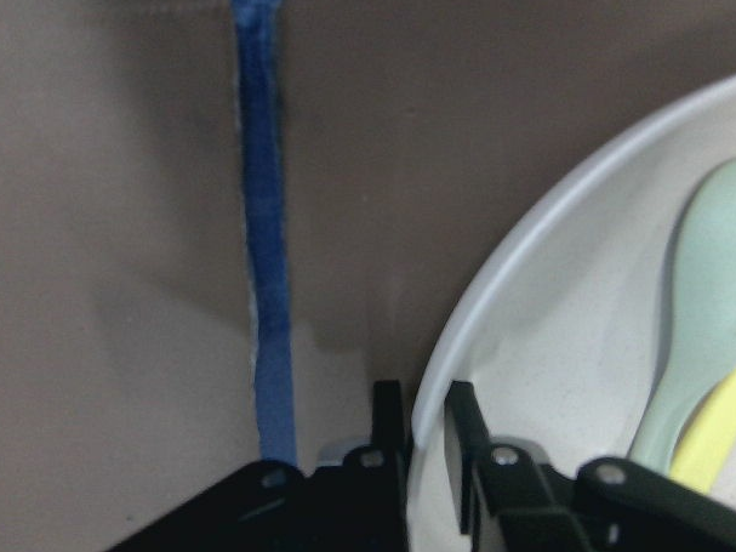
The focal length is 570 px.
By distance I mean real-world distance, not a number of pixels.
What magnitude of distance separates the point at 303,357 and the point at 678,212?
10.5 centimetres

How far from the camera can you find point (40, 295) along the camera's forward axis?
0.122 meters

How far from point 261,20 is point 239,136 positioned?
0.073 feet

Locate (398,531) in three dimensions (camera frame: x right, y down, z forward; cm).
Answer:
(0.5, 3.9, 8.5)

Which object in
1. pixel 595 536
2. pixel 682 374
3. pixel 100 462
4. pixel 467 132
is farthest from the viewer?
pixel 682 374

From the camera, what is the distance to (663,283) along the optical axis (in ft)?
0.511

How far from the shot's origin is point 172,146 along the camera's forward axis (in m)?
0.113

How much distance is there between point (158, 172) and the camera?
0.115 m

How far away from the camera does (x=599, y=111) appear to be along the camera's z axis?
0.133m

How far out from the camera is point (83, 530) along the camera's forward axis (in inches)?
6.28

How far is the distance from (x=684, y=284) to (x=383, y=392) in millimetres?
88

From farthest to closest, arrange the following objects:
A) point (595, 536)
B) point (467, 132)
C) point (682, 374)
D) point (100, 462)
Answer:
point (682, 374) → point (100, 462) → point (467, 132) → point (595, 536)

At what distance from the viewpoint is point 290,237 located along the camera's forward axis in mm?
130

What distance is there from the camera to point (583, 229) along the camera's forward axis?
5.57 inches

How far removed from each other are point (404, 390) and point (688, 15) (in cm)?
11.7

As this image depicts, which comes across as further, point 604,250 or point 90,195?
point 604,250

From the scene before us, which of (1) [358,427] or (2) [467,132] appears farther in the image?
(1) [358,427]

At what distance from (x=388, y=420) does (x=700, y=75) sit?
0.112 metres

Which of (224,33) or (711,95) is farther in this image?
(711,95)

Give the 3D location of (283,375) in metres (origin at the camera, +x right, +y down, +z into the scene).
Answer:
(-0.022, 0.026, 0.149)

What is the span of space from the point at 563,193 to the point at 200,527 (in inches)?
4.19

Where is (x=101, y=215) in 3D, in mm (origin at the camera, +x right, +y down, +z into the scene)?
(-54, -12, 116)

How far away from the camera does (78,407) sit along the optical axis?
0.138 m
